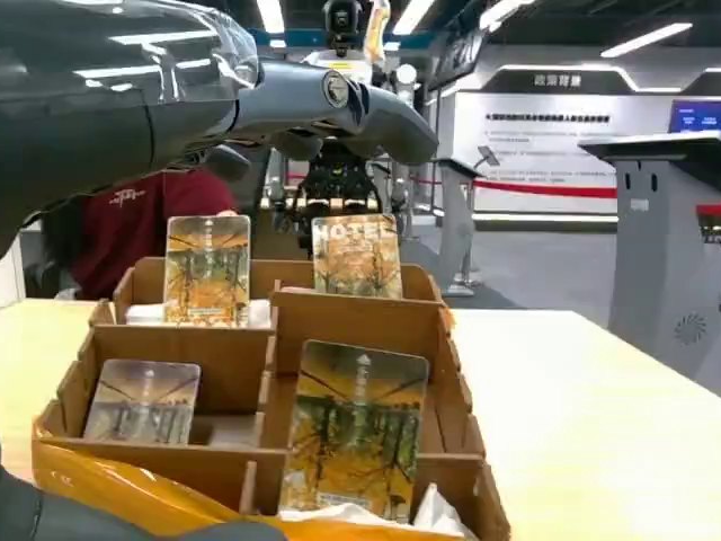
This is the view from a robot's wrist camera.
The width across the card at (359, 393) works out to 2.1in.
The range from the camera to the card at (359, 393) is 8.0in.
